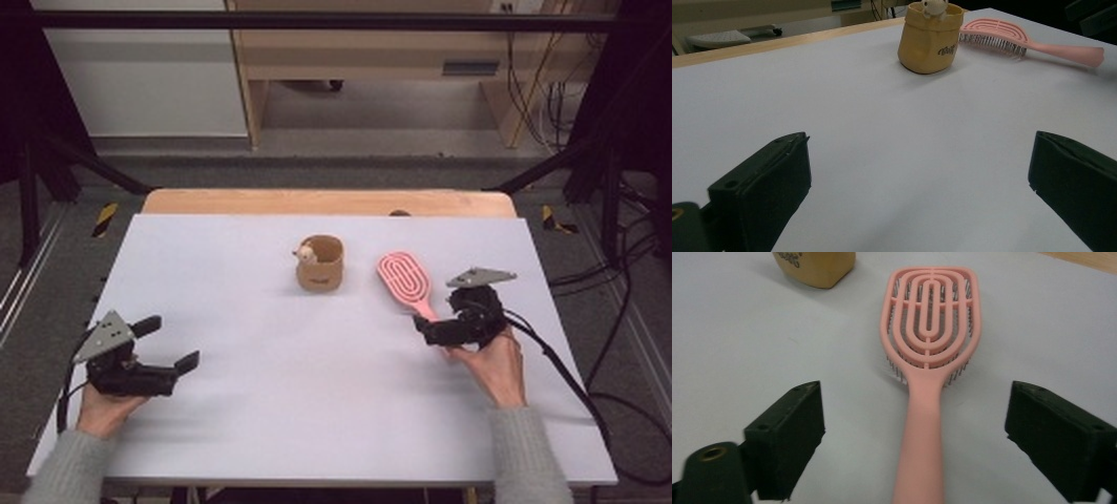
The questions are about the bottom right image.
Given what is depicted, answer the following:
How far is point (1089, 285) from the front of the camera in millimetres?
231

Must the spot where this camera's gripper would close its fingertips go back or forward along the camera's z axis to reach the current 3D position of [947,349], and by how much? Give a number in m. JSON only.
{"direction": "forward", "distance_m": 0.045}

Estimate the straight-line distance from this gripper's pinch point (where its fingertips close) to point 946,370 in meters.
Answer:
0.05

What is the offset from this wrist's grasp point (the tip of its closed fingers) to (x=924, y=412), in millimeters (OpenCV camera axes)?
(7, 11, 6)

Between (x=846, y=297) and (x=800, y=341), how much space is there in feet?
0.21

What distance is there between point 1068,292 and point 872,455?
0.24 metres

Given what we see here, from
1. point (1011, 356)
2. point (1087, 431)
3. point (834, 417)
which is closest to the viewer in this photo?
point (1087, 431)

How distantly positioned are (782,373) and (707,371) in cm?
6.5

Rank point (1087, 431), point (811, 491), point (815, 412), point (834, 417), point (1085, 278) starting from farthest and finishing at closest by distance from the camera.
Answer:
point (1085, 278), point (834, 417), point (811, 491), point (815, 412), point (1087, 431)

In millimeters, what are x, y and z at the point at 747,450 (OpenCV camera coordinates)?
(-41, 20, 64)

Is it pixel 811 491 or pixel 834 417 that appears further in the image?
pixel 834 417

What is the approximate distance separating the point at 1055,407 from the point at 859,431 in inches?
4.67

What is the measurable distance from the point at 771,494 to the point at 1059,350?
0.22 meters

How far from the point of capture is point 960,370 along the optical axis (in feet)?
0.56

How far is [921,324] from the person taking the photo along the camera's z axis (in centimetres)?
16.5

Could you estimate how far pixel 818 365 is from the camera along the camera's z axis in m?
0.19

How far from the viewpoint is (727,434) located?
0.16m

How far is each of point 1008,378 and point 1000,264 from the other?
14.8 centimetres

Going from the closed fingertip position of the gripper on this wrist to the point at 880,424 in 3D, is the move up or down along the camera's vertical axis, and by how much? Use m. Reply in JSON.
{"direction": "down", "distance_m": 0.027}

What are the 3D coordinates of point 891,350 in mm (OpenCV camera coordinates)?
(-2, -19, 160)

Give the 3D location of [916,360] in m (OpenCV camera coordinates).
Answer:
(0.015, -0.011, 0.154)

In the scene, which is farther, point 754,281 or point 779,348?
point 754,281

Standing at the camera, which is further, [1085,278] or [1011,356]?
[1085,278]

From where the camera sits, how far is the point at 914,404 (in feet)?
0.40

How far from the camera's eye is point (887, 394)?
0.17 meters

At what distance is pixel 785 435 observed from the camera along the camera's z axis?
6.8cm

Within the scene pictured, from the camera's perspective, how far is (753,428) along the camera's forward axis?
0.06 m
